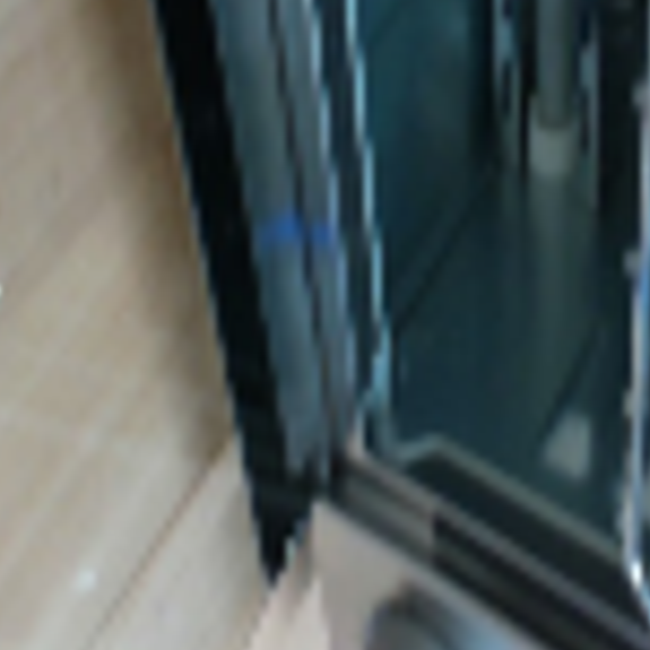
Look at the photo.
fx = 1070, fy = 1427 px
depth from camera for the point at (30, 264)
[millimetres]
204 millimetres.
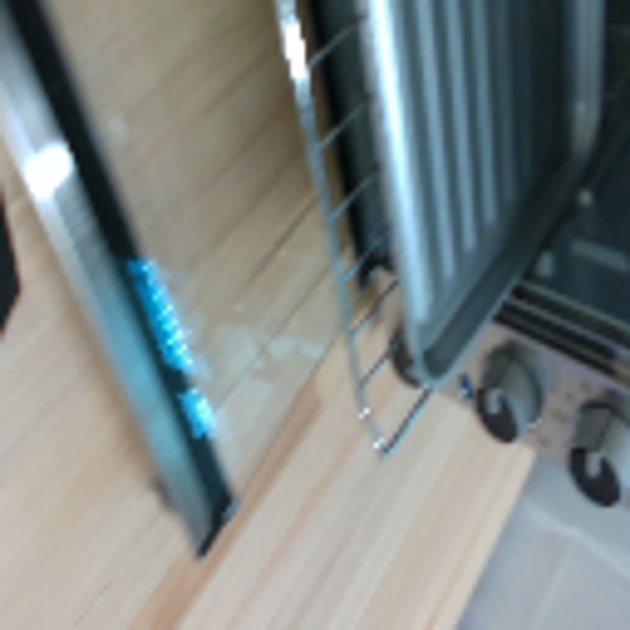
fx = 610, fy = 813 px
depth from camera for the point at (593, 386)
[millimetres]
329 millimetres.
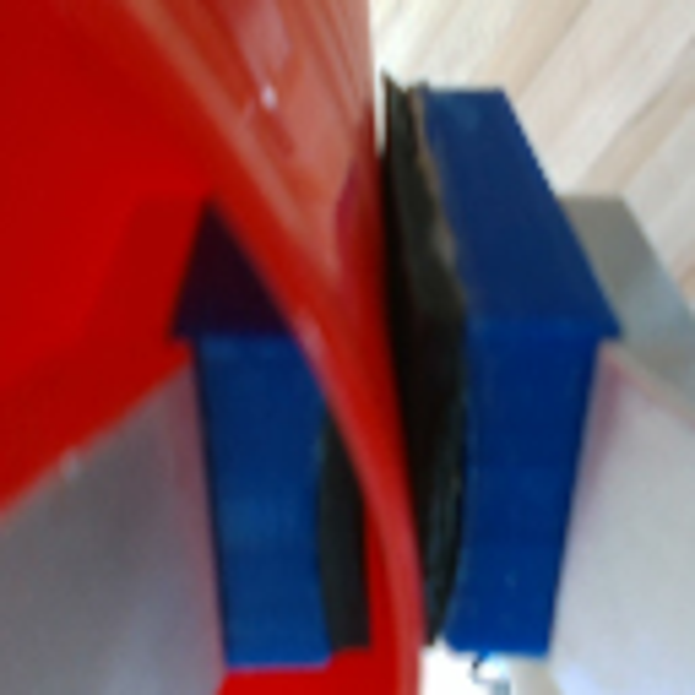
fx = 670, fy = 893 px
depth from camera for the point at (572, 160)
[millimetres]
508 millimetres.
